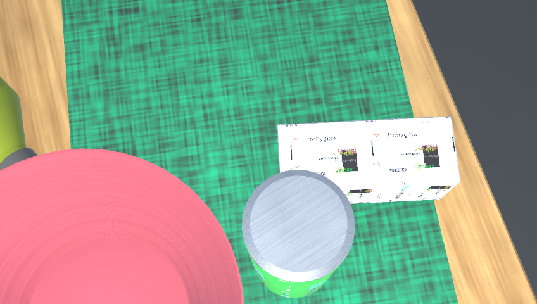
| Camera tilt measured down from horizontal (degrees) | 73 degrees |
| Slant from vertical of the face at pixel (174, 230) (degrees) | 27 degrees |
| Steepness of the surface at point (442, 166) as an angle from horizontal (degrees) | 0 degrees |
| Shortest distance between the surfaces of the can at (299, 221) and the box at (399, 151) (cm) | 0.8 centimetres |
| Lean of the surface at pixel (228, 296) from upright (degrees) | 27 degrees |
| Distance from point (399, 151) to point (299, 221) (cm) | 11.9 centimetres |
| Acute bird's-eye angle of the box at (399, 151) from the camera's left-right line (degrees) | 3 degrees |
